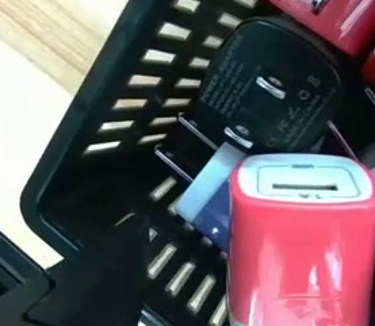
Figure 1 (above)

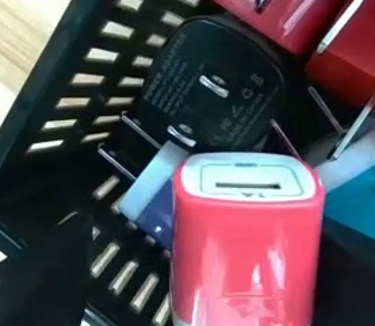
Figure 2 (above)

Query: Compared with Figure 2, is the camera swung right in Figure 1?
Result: No
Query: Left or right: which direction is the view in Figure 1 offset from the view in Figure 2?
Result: Left
